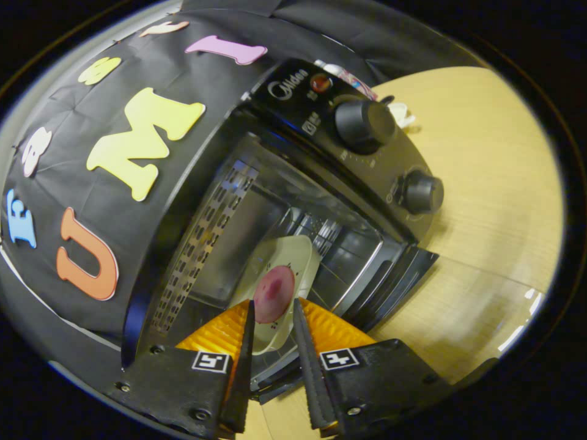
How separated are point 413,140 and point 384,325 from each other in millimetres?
279

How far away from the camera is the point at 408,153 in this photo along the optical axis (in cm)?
11.7

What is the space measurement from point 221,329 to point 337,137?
132 millimetres

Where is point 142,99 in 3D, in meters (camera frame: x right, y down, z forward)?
(-0.387, -0.377, 0.309)

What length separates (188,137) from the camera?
38.8 centimetres

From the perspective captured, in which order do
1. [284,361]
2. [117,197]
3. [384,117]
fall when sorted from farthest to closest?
[117,197] → [284,361] → [384,117]

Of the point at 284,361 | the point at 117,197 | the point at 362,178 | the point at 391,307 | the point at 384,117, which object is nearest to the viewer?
the point at 384,117

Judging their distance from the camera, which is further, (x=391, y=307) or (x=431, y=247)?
(x=431, y=247)

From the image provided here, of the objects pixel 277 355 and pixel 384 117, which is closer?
pixel 384 117

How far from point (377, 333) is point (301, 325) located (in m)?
0.104

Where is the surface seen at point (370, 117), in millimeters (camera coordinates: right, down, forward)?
(39, -56, 78)

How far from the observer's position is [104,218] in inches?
13.30

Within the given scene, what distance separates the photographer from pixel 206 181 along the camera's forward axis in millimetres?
86

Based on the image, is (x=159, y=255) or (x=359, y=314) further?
(x=359, y=314)

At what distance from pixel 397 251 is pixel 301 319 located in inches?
3.99

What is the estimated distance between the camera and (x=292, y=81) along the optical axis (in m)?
0.076

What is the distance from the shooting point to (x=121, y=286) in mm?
361

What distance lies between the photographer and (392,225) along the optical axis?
0.134 metres

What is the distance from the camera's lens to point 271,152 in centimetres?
9.5

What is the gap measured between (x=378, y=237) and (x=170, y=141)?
1.601ft

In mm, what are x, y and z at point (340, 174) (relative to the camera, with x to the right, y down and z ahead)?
(27, -28, 105)

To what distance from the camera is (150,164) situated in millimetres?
370

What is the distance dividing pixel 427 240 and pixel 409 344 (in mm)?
112
